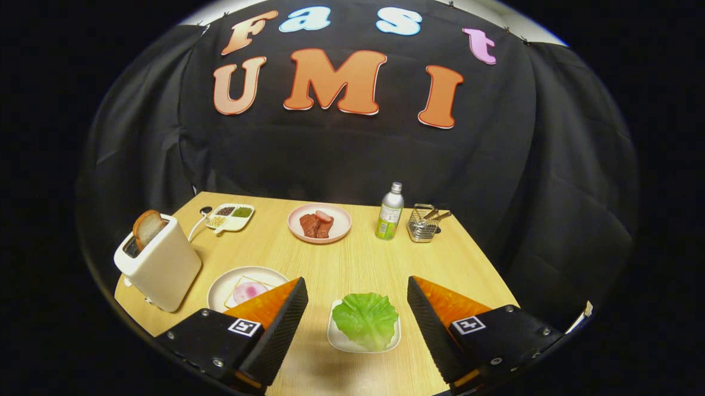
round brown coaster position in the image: not visible
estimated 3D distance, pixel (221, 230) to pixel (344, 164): 547 mm
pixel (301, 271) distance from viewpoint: 447 mm
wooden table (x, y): (341, 265)
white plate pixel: (225, 285)
